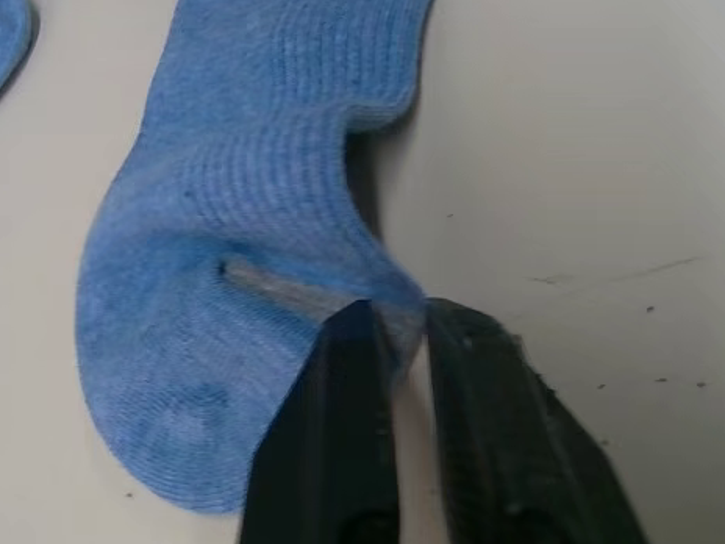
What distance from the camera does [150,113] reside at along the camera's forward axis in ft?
0.49

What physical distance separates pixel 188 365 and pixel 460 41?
0.271 ft

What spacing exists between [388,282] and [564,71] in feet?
0.17

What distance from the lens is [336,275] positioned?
105mm

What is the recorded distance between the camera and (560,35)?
0.12 m

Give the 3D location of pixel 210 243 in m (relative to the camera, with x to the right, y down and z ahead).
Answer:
(-0.028, -0.006, 0.115)

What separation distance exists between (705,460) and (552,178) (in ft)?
0.16

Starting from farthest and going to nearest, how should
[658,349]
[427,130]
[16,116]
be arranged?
[16,116], [427,130], [658,349]

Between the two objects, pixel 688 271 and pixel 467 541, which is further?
pixel 688 271

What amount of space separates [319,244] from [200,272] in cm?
2.7

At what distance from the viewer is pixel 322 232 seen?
0.330ft

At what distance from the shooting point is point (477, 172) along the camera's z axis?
0.372 feet

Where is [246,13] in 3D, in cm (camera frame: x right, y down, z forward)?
(-2.7, -6.1, 14.4)

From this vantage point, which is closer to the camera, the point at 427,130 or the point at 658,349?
the point at 658,349

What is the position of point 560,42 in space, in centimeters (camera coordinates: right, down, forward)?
(3.7, -4.3, 11.6)

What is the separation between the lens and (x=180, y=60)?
151mm

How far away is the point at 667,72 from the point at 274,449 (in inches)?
3.53

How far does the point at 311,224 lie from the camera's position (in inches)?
3.95

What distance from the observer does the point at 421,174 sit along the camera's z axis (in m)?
0.12

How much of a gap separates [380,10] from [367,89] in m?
0.02

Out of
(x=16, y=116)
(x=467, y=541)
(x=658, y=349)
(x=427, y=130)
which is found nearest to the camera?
(x=467, y=541)

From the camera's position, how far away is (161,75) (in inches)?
6.02

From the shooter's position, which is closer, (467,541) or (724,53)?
(467,541)
